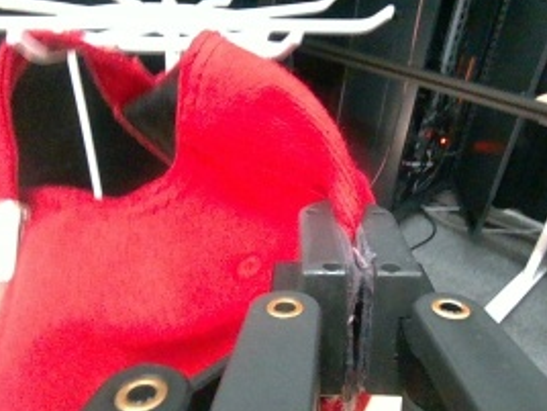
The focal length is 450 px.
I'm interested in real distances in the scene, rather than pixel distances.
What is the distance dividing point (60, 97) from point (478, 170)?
5.016 feet

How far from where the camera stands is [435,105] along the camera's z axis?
1.979 m

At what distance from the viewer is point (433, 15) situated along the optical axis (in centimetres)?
140.2

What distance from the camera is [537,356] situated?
136.2cm

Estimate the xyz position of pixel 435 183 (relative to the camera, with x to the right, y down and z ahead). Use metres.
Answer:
(0.797, -0.109, 2.136)

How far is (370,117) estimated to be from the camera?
1.711 m

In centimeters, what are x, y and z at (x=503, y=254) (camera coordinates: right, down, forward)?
(99.2, 21.2, 185.2)

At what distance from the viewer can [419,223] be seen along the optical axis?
2.037m

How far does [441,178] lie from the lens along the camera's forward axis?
7.094 feet

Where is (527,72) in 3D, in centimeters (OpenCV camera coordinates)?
(85.1, -44.4, 144.5)

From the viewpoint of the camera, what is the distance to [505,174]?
6.753 ft

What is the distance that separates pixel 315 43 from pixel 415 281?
1428 mm

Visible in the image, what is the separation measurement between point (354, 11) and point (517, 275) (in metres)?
1.204

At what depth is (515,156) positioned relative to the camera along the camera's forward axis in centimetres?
199.5

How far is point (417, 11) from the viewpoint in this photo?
139.4cm

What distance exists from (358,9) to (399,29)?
17.4 centimetres
